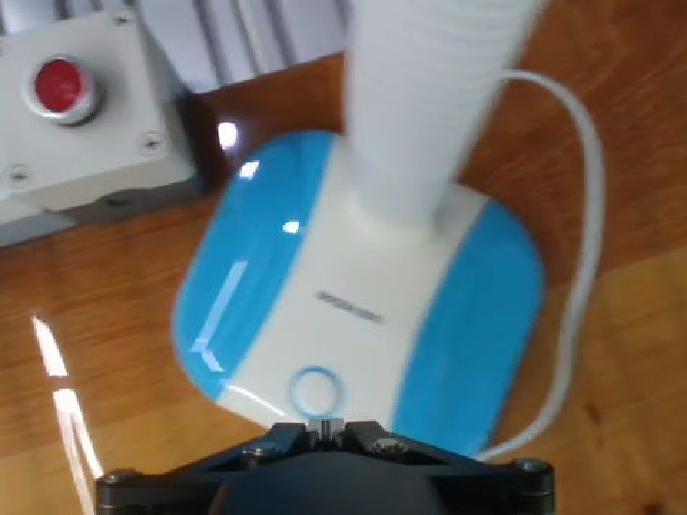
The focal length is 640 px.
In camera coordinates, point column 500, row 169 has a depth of 0.360 m.
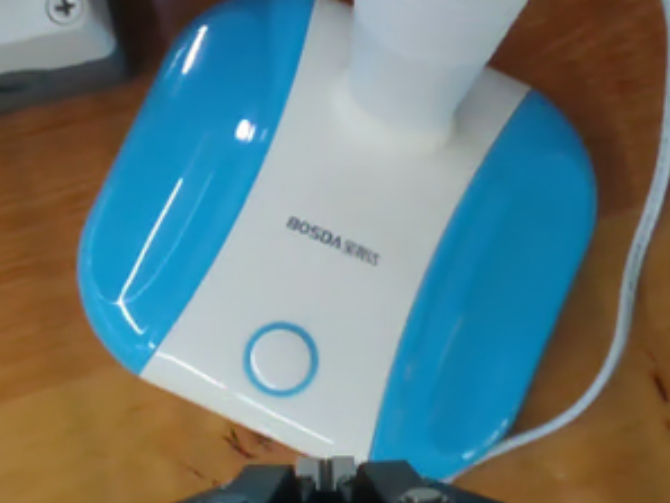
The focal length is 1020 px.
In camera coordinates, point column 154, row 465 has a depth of 0.387 m.
